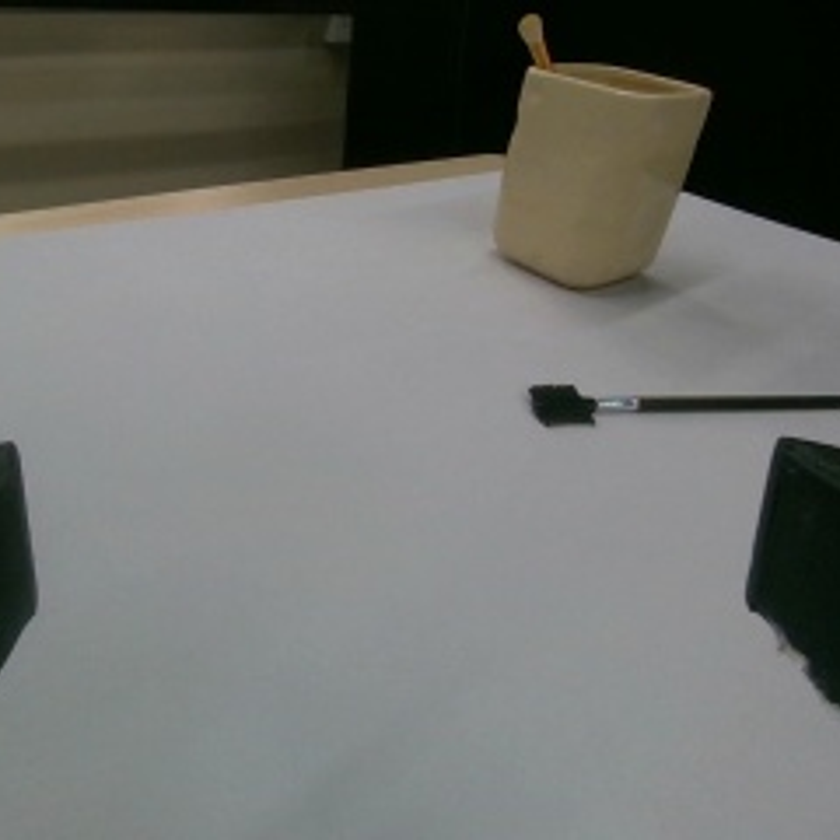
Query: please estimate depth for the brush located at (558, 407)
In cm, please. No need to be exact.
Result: About 33 cm.
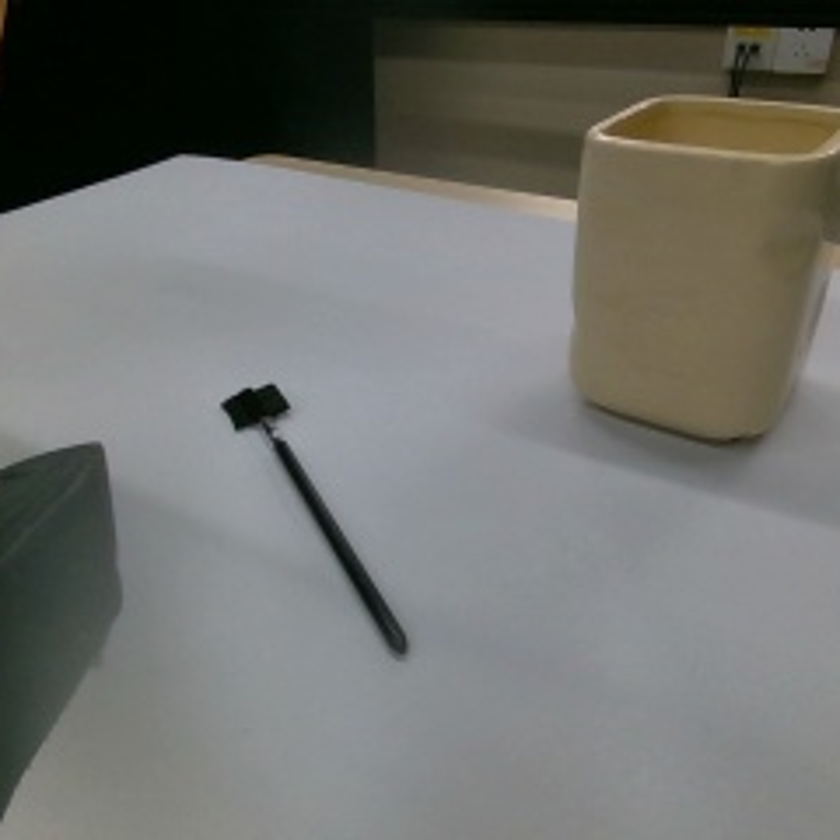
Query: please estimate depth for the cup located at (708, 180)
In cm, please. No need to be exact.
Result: About 24 cm.
